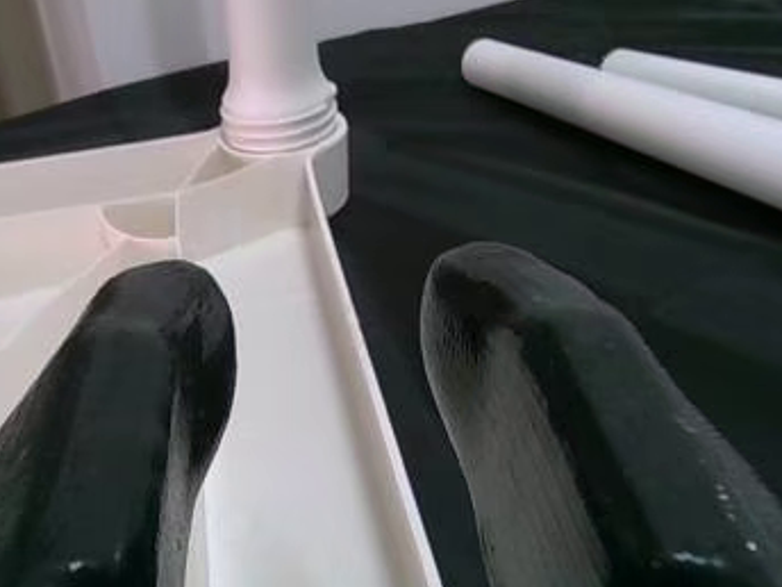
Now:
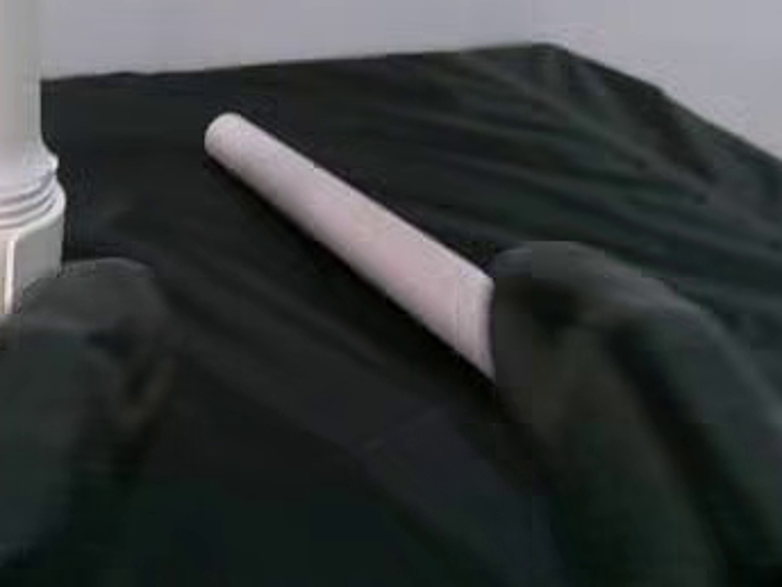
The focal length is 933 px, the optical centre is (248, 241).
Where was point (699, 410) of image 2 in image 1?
on the gripper
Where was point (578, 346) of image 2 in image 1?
on the gripper
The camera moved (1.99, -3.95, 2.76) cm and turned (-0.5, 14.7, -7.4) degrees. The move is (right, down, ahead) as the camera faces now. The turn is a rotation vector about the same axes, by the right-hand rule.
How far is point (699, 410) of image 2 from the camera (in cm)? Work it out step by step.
Match in image 1: it moves with the camera, so can't triangulate
Depth by eye ≈ 6.6 cm
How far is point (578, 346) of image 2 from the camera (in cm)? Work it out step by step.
Match in image 1: it moves with the camera, so can't triangulate
Depth by eye ≈ 7.9 cm
